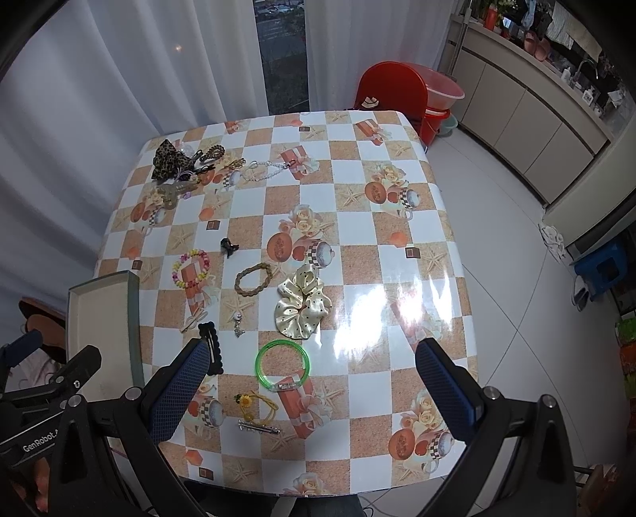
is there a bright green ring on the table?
Yes, there is.
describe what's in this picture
Hair accessories and bracelets are spread out on a checkered tablecloth with an open box at the left, gripper jaws in the foreground, and white curtains and a kitchen counter behind.
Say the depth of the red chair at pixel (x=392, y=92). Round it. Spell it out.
Eighty-two centimetres
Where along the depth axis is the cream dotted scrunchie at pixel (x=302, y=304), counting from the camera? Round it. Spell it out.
Thirty-five centimetres
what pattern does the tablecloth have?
It has a white and tan checkered pattern with printed starfish, flowers and cups.
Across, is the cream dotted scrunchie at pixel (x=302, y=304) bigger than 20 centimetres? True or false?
False
